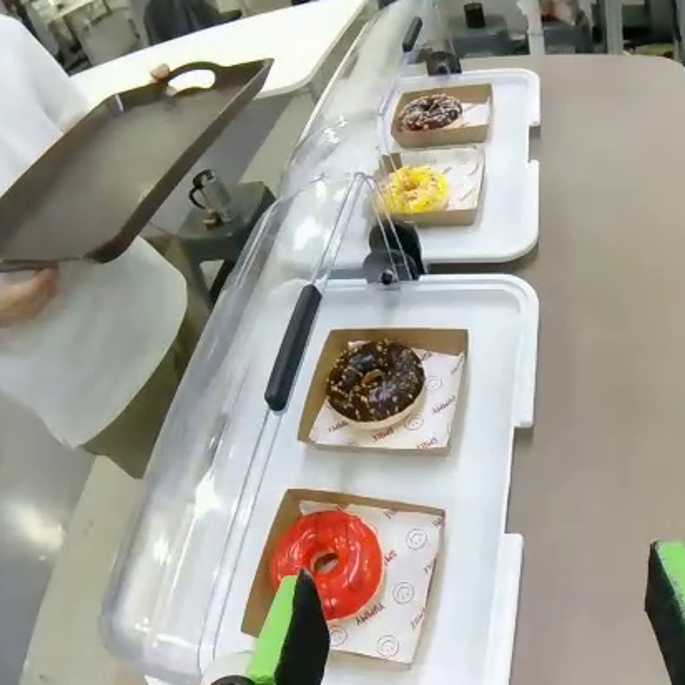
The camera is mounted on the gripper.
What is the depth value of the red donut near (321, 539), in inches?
18.0in
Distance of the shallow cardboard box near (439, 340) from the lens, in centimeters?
57.3cm
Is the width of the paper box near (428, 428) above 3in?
yes
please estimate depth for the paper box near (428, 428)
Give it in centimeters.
53.5cm
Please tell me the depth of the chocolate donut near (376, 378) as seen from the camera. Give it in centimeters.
54.8cm
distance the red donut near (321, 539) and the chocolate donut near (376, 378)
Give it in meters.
0.161m
